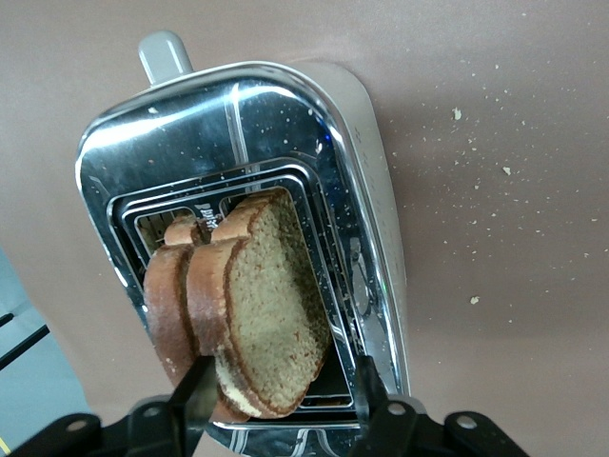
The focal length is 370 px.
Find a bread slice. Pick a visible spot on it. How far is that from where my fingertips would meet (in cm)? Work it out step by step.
Where the fingertips would meet: at (284, 372), depth ~ 16.4 cm
Bread slice: at (254, 300), depth ~ 16.8 cm
Forward = object depth - fingertip depth = 16.8 - 16.4 = 0.4 cm
Right of the fingertips ~ -1.4 cm
Down from the fingertips ~ -3.1 cm
Straight-line distance = sqrt(forward**2 + right**2 + down**2) = sqrt(0.4**2 + (-1.4)**2 + (-3.1)**2) = 3.4 cm
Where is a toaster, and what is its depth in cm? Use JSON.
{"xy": [207, 138], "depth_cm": 16.5}
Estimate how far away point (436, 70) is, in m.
0.30
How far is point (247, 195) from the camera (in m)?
0.19
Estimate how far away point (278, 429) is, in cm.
23.8
